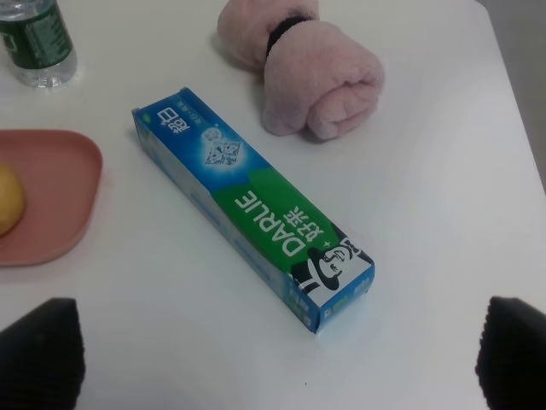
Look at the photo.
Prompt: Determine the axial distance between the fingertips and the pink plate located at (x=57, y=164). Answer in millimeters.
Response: About 346 millimeters.

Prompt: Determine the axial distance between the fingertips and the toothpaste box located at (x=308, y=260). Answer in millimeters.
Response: About 227 millimeters.

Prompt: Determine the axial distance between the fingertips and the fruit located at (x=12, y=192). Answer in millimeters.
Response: About 286 millimeters.

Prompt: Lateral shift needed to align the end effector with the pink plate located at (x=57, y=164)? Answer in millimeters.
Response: Left: 183 millimeters.

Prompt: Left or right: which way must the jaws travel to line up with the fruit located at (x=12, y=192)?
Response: Left.

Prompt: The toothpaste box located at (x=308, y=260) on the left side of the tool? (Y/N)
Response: N.

